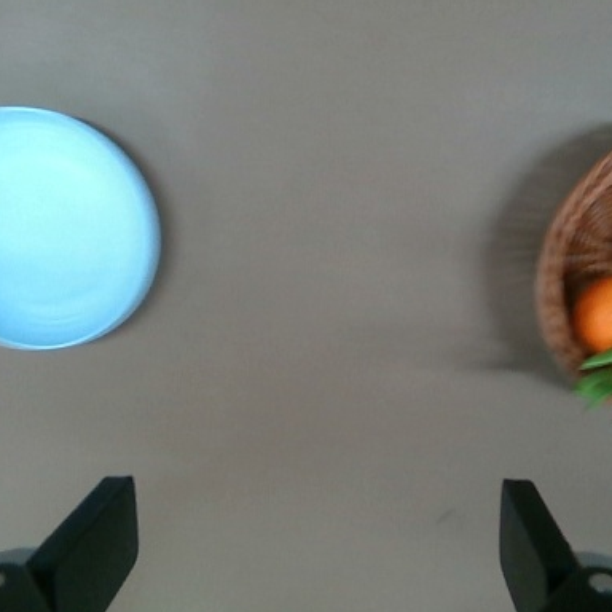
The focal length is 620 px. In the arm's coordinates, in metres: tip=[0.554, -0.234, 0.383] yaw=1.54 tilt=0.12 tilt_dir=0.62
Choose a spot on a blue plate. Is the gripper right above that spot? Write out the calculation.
Blue plate: at (27, 235)
Spot straight below the gripper: (312, 272)
Gap right in the picture ≈ -0.235 m
Gap up in the picture ≈ 0.042 m
Picture right, in the arm's axes = (cos(yaw), sin(yaw)) = (cos(1.54), sin(1.54)) = (0.031, 1.000)
Picture up, in the arm's axes = (-sin(yaw), cos(yaw)) = (-1.000, 0.031)
Move = gap right × picture right + gap up × picture up = -0.235 × (0.031, 1.000) + 0.042 × (-1.000, 0.031) = (-0.049, -0.234) m
Goal = tip + move = (0.554, -0.234) + (-0.049, -0.234) = (0.505, -0.468) m
Length of the move = √((-0.049)² + (-0.234)²) = 0.239 m
Lined up (within 0.02 m)? 0.239 ≥ 0.02, so no
